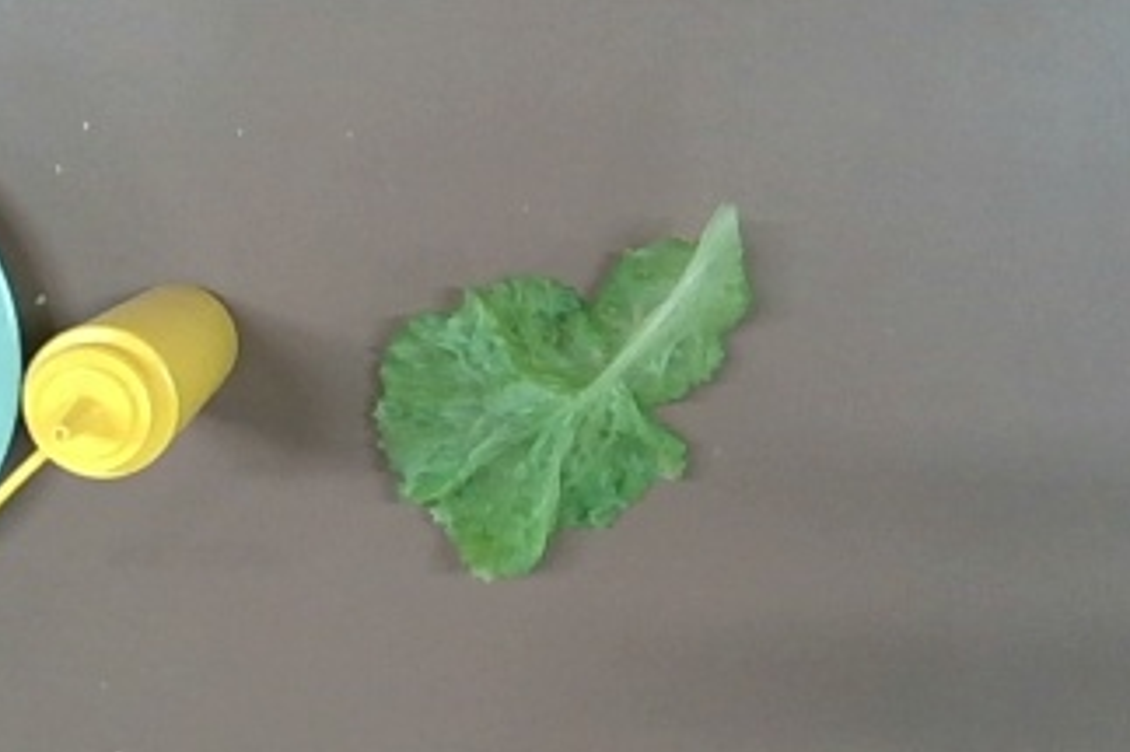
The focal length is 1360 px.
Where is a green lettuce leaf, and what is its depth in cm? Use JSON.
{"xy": [516, 424], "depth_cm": 53.7}
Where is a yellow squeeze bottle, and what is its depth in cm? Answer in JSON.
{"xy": [113, 389], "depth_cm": 40.0}
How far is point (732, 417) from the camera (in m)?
0.553
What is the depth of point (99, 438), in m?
0.402
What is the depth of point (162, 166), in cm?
53.5
